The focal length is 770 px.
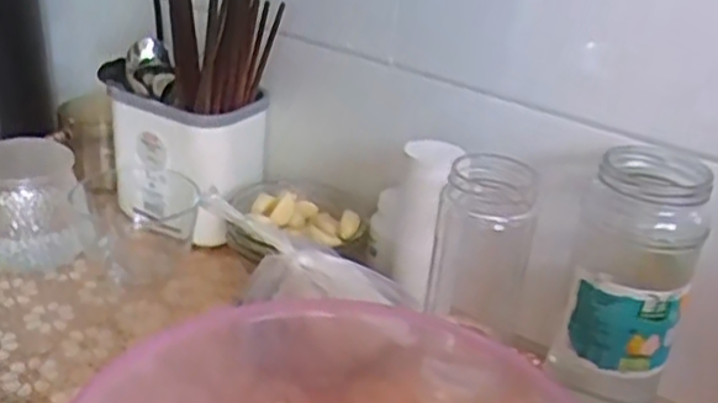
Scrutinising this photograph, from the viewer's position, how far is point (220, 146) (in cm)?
67.7

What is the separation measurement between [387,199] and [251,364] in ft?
0.559

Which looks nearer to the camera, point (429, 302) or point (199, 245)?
point (429, 302)

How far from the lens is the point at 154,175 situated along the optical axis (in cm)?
70.1

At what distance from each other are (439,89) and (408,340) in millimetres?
216

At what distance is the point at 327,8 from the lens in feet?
2.096

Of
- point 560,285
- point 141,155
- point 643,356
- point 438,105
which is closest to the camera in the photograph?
point 643,356

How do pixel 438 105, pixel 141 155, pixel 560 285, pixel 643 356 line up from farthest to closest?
1. pixel 141 155
2. pixel 438 105
3. pixel 560 285
4. pixel 643 356

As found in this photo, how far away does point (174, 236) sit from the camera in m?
0.699

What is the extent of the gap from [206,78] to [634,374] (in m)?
0.400

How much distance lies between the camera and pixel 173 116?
674mm

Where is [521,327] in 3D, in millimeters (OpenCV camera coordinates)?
(135, 105, 645)

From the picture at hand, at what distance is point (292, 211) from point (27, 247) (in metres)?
0.222

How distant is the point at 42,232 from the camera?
63.9 cm

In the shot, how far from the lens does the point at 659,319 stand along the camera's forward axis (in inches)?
19.42

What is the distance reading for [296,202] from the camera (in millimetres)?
667

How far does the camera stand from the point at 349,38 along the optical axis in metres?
0.646

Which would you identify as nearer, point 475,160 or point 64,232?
point 475,160

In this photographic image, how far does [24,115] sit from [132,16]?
0.157 m

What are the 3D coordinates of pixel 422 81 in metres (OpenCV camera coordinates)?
(0.051, -0.097, 0.626)

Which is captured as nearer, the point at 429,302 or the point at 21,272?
the point at 429,302

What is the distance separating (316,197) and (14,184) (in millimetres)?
255

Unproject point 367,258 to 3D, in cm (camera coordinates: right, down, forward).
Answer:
(0.7, 4.8, 65.3)
